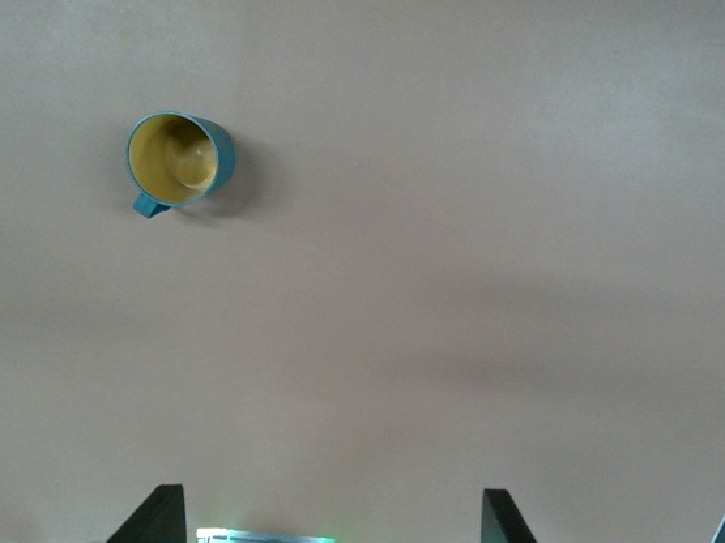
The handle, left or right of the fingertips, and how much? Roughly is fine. 203 millimeters left
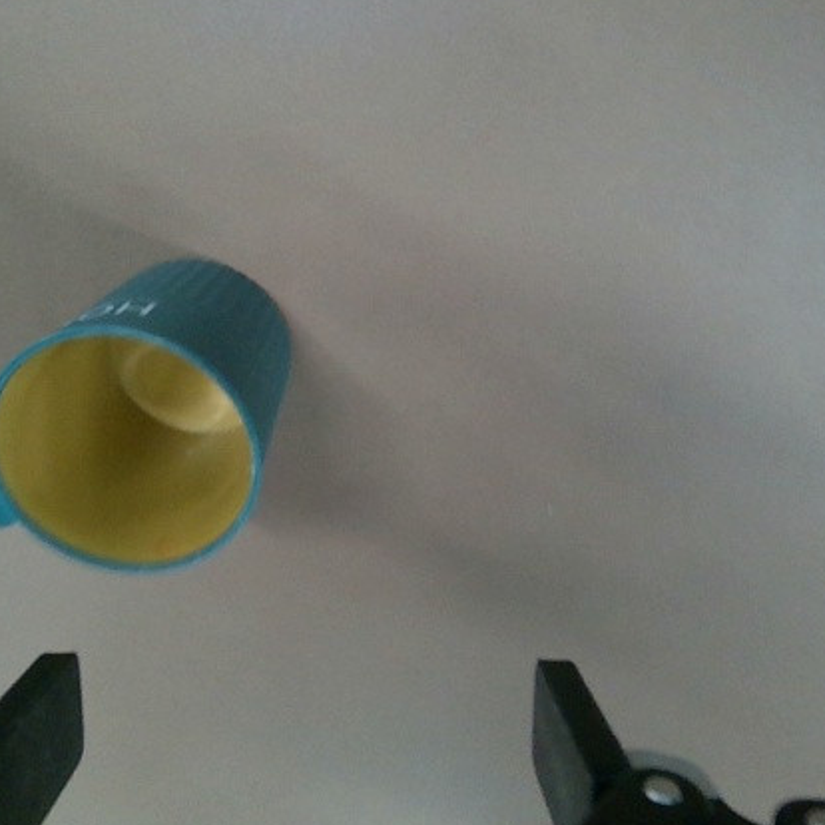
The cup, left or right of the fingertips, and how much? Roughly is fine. 80 millimeters left
